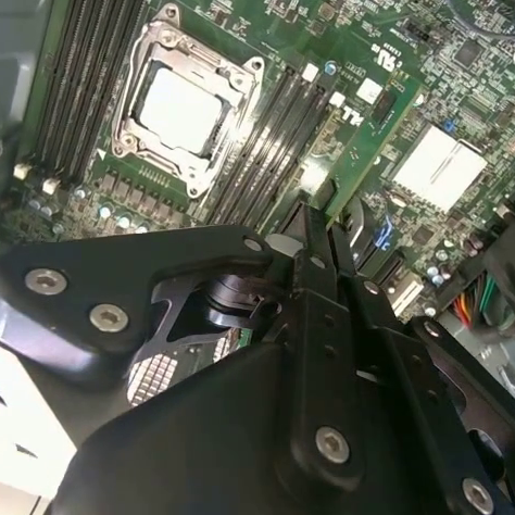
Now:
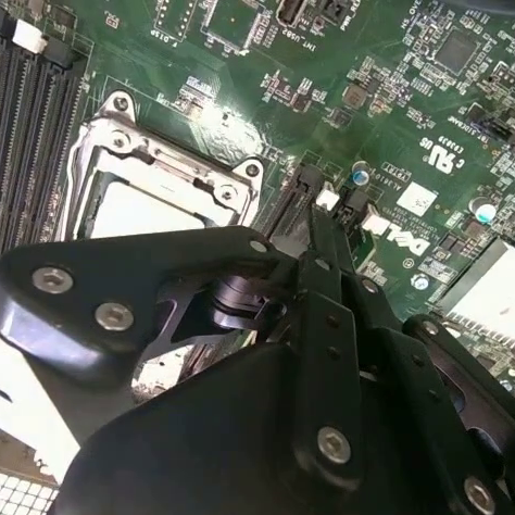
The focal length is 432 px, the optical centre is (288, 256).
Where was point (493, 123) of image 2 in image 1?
[420, 33]
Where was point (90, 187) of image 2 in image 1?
[145, 73]
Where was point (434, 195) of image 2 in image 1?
[381, 88]
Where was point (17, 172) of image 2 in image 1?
[95, 62]
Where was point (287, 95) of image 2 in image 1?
[282, 9]
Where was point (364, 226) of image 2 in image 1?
[332, 102]
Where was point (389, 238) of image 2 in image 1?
[351, 122]
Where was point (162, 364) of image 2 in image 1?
hidden
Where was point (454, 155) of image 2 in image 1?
[395, 58]
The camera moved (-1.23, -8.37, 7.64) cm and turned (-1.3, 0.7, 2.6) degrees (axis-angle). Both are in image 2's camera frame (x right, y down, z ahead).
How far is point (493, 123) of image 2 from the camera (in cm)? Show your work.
Same point in image 1: (420, 33)
Lens distortion: small
Without the rotation = (420, 33) rotated by (1.3, -0.7, -2.6) degrees = (405, 16)
Shift in y = 16 - 123 = -107 px
Pixels from centre = 16 - 256 = -240 px
Depth = (focal length · move down - pixels from centre · move ahead) / shift = (432 · (-8.37) - (-240) · 7.64) / (-107) = (-3615.84 - (-1833.6)) / (-107) = -1782.24 / (-107) = 16.7 cm
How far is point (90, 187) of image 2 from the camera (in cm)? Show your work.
Same point in image 1: (145, 73)
Lens distortion: small
Without the rotation = (145, 73) rotated by (1.3, -0.7, -2.6) degrees = (129, 67)
Shift in y = 67 - 187 = -120 px
Pixels from centre = 67 - 256 = -189 px
Depth = (focal length · move down - pixels from centre · move ahead) / shift = (432 · (-8.37) - (-189) · 7.64) / (-120) = (-3615.84 - (-1443.96)) / (-120) = -2171.88 / (-120) = 18.1 cm
